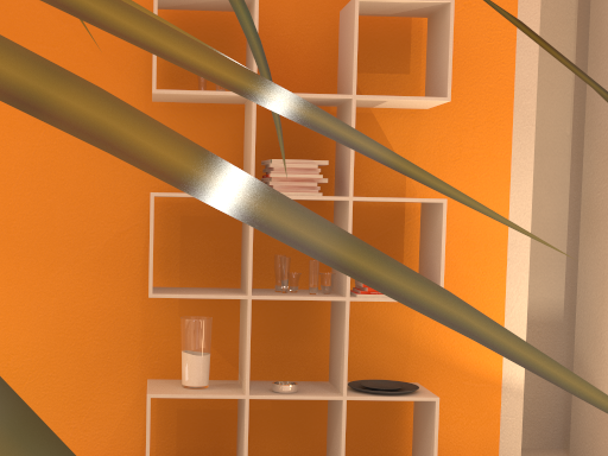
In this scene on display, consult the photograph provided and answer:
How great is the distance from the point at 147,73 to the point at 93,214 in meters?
0.65

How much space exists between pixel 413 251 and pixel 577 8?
1.54 metres

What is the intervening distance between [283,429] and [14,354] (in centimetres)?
122

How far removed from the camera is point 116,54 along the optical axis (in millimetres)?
4464

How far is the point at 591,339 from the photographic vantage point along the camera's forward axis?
4.91 metres

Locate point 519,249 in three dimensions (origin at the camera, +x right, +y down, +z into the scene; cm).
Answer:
(94, 10, 473)

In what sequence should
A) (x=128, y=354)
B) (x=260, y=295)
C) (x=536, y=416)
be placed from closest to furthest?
(x=260, y=295) → (x=128, y=354) → (x=536, y=416)

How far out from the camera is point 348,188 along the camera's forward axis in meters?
4.24

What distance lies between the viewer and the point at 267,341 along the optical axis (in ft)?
15.1

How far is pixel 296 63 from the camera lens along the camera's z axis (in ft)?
15.0

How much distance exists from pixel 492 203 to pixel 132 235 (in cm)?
158

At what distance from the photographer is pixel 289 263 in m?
4.32

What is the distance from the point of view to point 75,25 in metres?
4.44

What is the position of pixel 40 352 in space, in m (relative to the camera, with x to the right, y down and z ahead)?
(-1.13, 0.53, 4.45)

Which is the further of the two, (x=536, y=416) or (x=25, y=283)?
(x=536, y=416)

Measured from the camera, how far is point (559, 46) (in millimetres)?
5259

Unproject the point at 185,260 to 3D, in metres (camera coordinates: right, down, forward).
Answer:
(-0.51, 0.14, 4.53)

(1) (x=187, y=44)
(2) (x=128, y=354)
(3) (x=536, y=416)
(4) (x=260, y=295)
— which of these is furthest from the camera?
(3) (x=536, y=416)

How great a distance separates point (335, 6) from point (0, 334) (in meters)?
2.01

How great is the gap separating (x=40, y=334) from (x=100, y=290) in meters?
0.32

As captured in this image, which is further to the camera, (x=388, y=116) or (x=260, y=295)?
(x=388, y=116)

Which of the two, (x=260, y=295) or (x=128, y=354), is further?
(x=128, y=354)

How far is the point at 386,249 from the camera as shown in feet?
15.3
